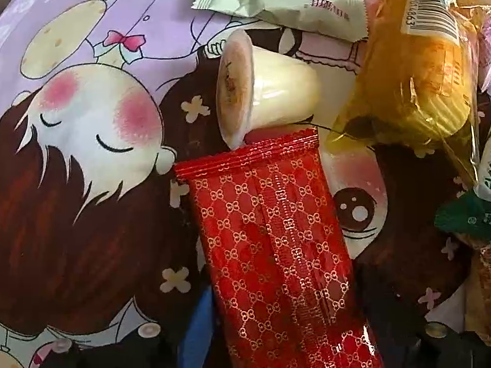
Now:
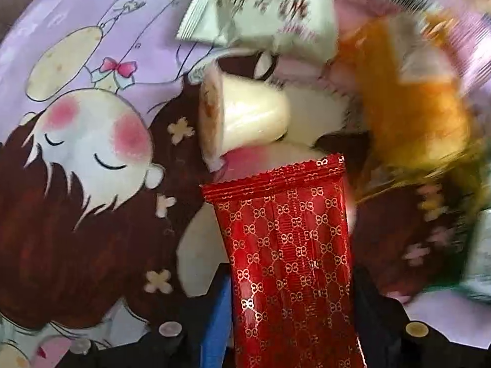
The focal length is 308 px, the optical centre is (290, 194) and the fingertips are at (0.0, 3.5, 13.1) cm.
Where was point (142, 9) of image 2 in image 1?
out of view
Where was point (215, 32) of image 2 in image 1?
[235, 3]
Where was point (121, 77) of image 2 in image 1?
[127, 50]
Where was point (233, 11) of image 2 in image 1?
out of view
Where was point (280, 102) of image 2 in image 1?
[308, 79]
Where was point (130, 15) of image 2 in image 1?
out of view
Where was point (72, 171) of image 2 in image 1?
[70, 155]
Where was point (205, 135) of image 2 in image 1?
[225, 113]
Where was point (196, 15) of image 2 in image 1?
out of view
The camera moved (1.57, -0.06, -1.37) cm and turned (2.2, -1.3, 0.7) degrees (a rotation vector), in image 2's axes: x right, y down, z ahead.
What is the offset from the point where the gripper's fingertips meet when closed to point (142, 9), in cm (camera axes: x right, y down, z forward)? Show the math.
In image 1: out of view, so can't triangulate
Estimated depth ≈ 17.0 cm
Right of the camera ≈ -10.5 cm
Down from the camera ≈ -13.1 cm
Offset = (right, down, depth) − fingertips = (-10.5, -13.1, 17.0) − (0.0, 3.5, 13.1) = (-10.5, -16.6, 3.9) cm
If I closed now, would that point be between the fingertips? no
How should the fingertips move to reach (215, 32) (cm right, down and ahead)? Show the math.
In image 1: (235, 3)
Lens distortion: noticeable, but triangulation still works here
Corrected for the turn = (235, 3) rotated by (-2.2, 1.3, -0.7) degrees = (241, 20)
Shift in x = 241 − 215 = 26 px
Pixels from centre = 241 − 290 = -49 px
Depth = (focal length × move right − pixels from centre × move ahead) ÷ shift = (308 × 1.57 − (-49) × (-1.37)) ÷ 26 = (483.56 − 67.13) ÷ 26 = 416.43 ÷ 26 = 16.0 cm
Right of the camera ≈ -4.4 cm
Down from the camera ≈ -9.6 cm
Offset = (right, down, depth) − fingertips = (-4.4, -9.6, 16.0) − (0.0, 3.5, 13.1) = (-4.4, -13.1, 2.9) cm
If I closed now, would that point be between the fingertips? no
